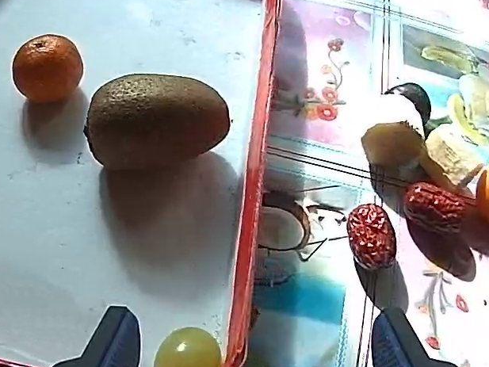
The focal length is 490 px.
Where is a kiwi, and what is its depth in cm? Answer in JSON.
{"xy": [143, 120], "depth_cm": 18.5}
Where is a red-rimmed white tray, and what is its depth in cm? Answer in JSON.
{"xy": [38, 238], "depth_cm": 19.2}
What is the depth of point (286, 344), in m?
0.18
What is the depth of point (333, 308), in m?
0.20
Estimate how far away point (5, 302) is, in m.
0.17
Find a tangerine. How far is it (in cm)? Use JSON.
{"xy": [47, 63], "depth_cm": 21.2}
